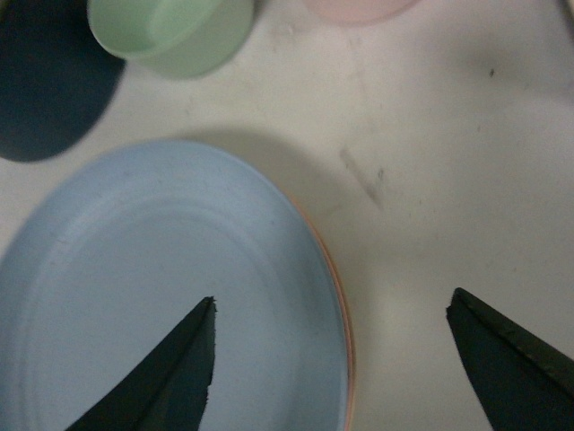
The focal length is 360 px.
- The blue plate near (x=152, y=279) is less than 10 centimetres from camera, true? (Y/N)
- N
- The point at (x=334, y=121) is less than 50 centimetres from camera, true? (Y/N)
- Y
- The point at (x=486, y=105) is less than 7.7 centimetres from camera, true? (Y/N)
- N
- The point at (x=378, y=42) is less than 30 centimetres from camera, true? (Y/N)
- Y
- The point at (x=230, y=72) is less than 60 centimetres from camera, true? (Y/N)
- Y
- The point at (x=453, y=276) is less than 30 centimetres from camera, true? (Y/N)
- Y
